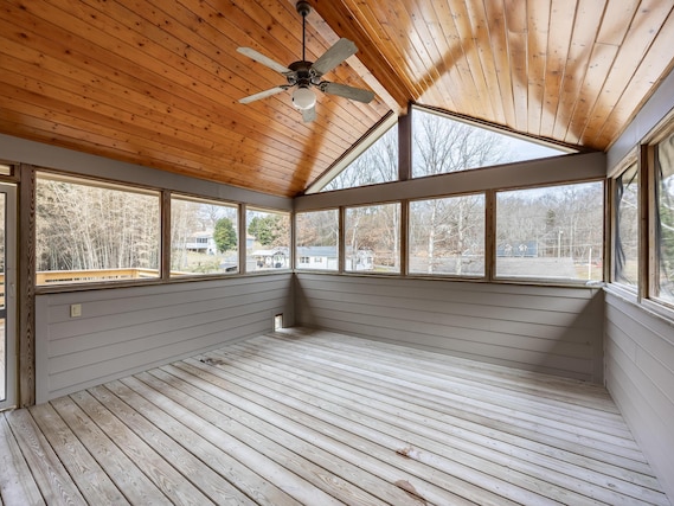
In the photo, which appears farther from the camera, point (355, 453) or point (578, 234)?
point (578, 234)

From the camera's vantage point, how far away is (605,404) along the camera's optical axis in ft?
9.84

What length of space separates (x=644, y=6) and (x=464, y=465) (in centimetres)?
273

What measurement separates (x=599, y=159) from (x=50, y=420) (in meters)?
5.79

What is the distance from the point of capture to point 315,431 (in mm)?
2463

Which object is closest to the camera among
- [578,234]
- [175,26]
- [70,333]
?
[175,26]

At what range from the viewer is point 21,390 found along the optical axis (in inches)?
106

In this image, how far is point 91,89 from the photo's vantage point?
2.52 metres

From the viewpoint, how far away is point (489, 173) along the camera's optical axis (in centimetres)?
405

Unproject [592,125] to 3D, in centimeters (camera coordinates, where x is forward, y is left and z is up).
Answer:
(304, -234, 118)

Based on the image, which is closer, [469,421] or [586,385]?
[469,421]

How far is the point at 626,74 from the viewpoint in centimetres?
219

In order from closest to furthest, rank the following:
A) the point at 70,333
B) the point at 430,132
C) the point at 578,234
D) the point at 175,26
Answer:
1. the point at 175,26
2. the point at 70,333
3. the point at 578,234
4. the point at 430,132

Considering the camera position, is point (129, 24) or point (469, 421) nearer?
point (129, 24)

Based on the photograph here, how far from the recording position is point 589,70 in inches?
90.0

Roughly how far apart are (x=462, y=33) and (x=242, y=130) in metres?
2.43

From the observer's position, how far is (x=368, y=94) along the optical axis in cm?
250

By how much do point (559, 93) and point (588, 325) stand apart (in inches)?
94.4

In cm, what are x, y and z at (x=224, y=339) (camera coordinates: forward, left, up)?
(453, 166, -126)

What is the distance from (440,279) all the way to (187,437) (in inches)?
134

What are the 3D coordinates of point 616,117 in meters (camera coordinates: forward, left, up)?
(2.76, -2.31, 1.12)

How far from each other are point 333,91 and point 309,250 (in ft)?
11.4

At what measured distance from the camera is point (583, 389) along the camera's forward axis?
3324mm
